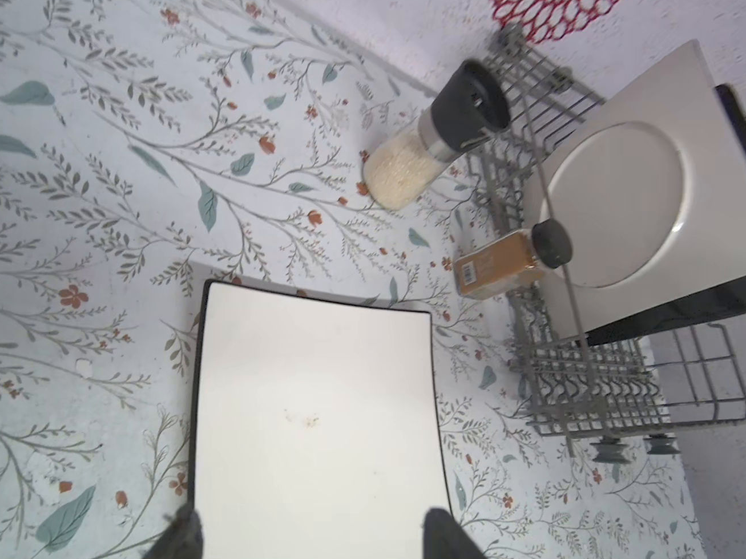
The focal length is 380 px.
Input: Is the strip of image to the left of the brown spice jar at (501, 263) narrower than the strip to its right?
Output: no
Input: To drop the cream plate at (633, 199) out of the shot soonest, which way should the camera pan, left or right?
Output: left
